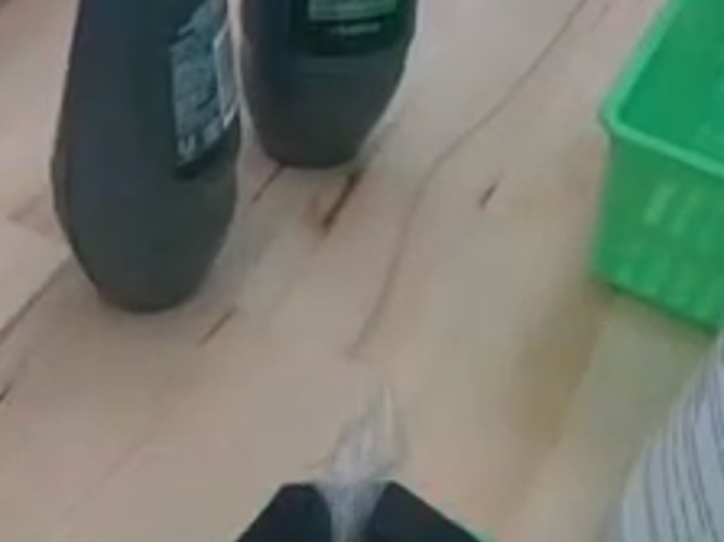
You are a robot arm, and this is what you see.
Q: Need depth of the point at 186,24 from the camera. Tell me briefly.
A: Depth: 21.2 centimeters.
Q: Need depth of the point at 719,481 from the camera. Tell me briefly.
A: Depth: 18.5 centimeters.
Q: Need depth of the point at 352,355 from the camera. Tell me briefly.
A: Depth: 27.1 centimeters.
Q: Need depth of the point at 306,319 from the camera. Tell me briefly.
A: Depth: 27.8 centimeters.
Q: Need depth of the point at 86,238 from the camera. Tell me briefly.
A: Depth: 24.6 centimeters.
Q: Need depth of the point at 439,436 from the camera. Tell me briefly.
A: Depth: 25.7 centimeters.
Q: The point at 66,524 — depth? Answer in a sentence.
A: It's 22.9 centimeters away.
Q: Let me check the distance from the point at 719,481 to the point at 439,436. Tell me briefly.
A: roughly 8.4 centimeters
